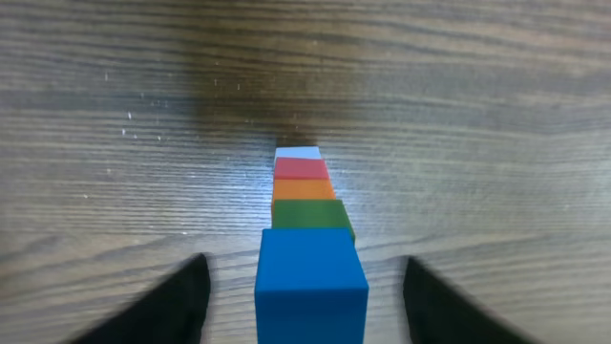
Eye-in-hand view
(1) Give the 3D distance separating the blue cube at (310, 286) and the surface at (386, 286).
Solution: 0.018 m.
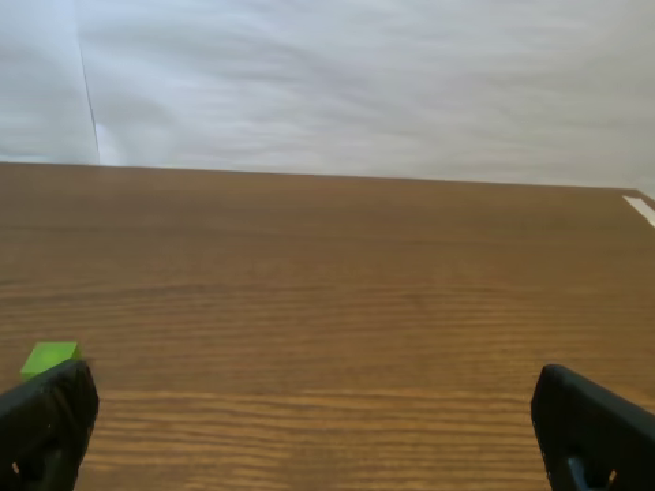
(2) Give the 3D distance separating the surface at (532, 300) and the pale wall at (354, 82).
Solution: 0.336 m.
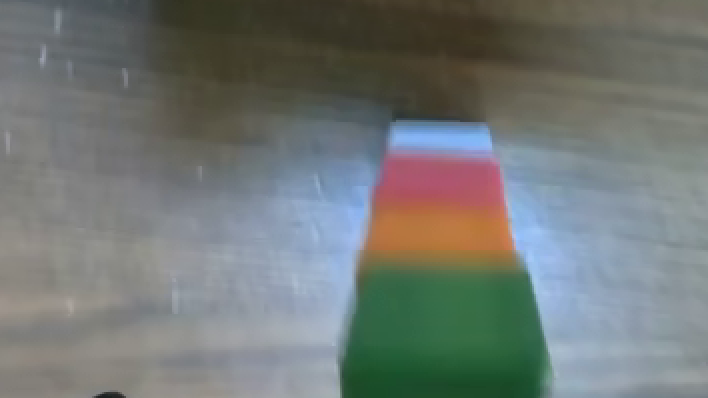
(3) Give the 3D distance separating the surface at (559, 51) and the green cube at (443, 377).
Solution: 0.109 m.
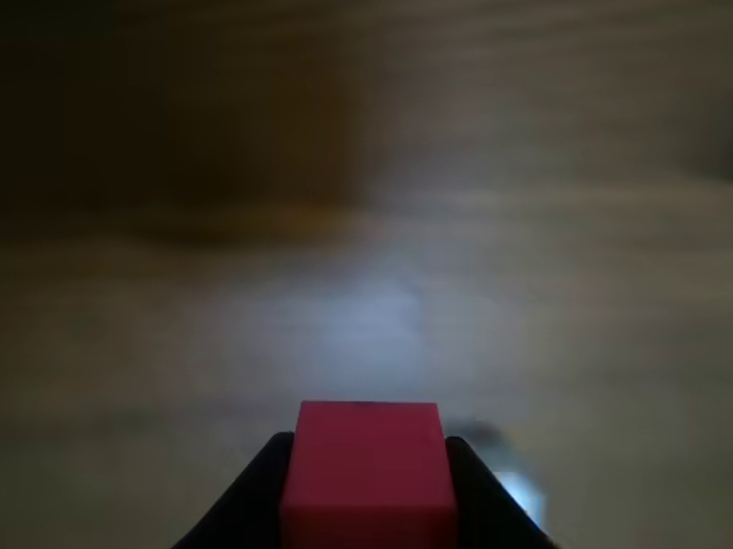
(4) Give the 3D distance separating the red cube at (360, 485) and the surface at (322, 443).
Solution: 0.011 m.
